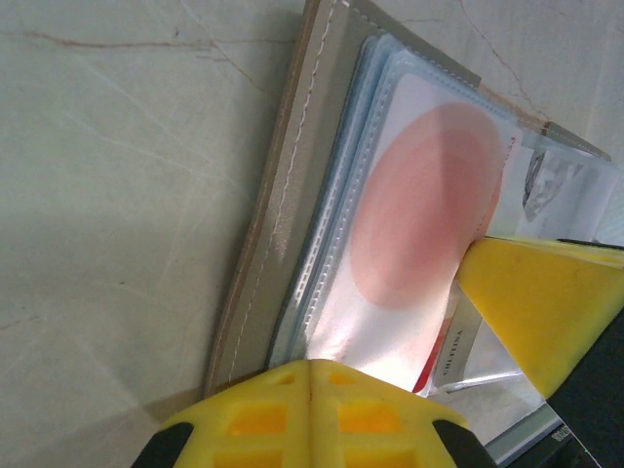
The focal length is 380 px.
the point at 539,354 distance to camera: 0.087 metres.
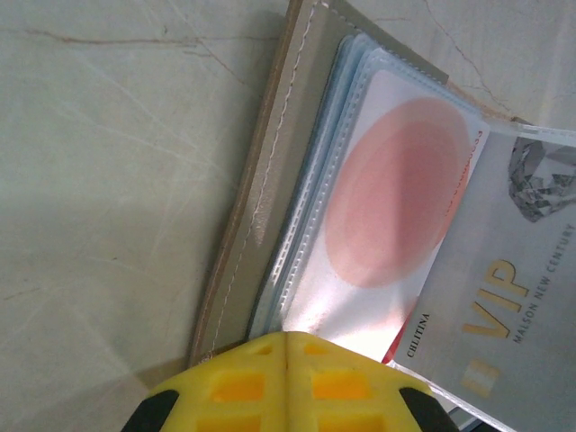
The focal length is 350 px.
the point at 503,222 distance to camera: 0.105 metres.
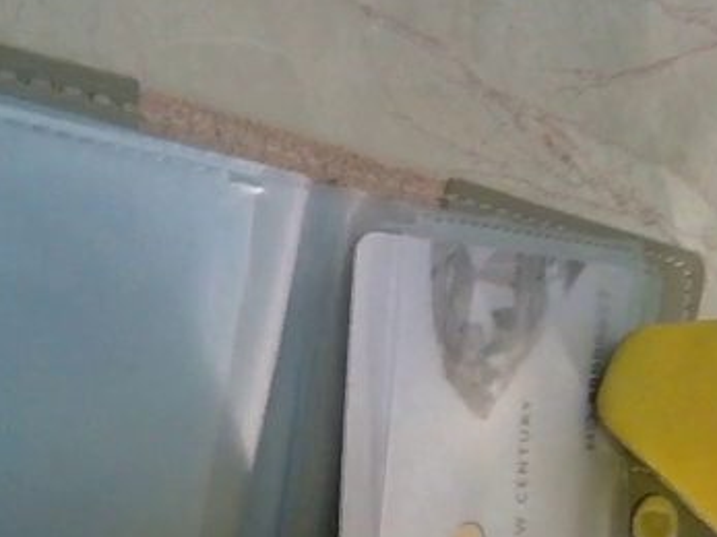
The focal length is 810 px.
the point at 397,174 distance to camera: 0.107 metres.
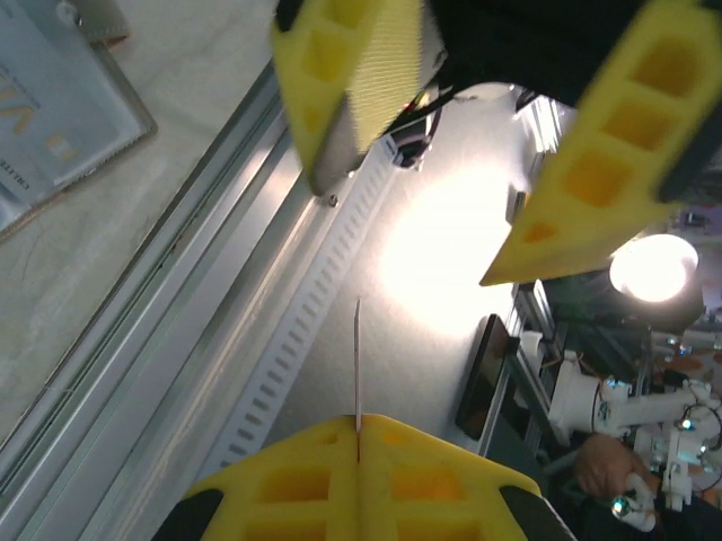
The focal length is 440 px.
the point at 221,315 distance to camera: 0.281 metres.
